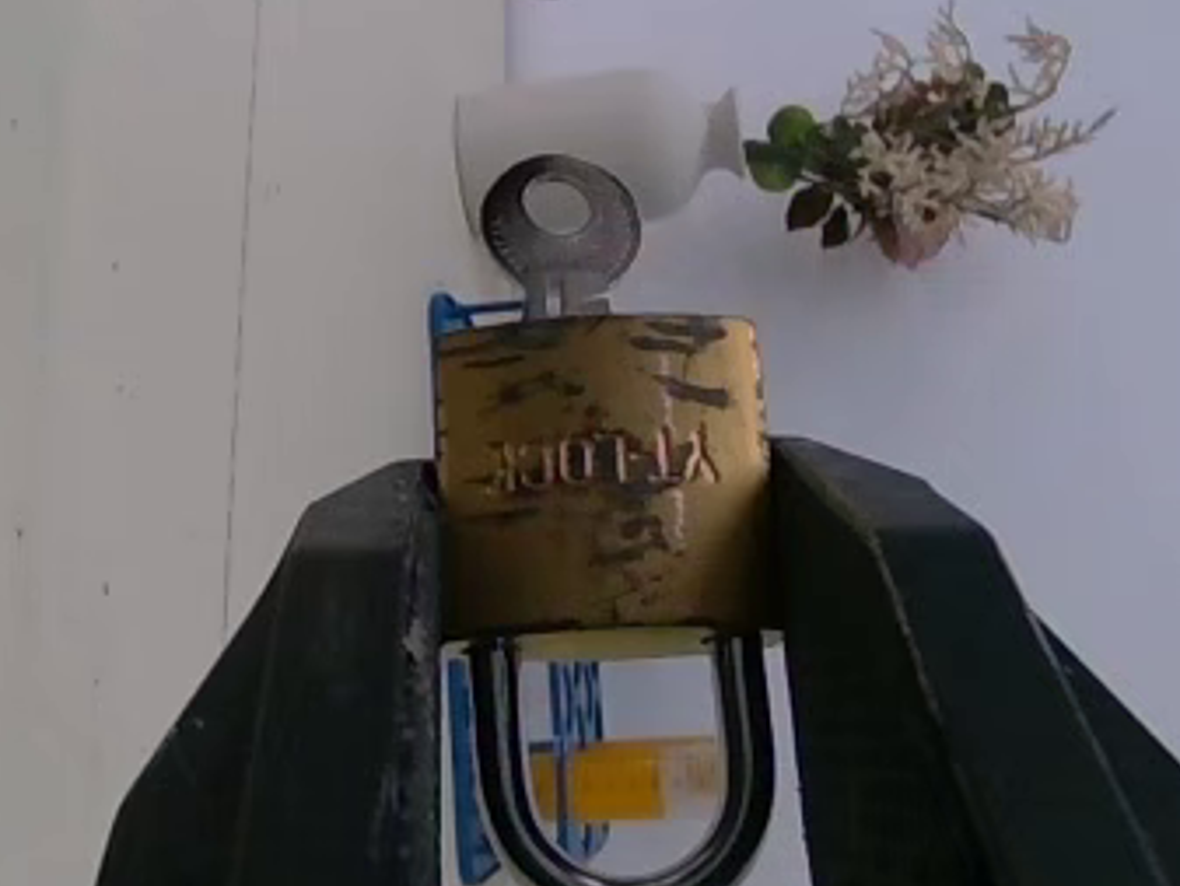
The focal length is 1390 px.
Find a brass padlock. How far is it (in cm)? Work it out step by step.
Location: (604, 460)
Edges: (439, 477), (765, 473)
Apparent size = √((765 − 439)² + (477 − 473)²) = 326 px
Actual size ≈ 2.3 cm
Depth = focal length × actual size / apparent size = 1390 × 2.3 / 326 = 9.8 cm
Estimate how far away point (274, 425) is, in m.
0.373
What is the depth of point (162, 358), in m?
0.302
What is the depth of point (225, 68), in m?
0.352
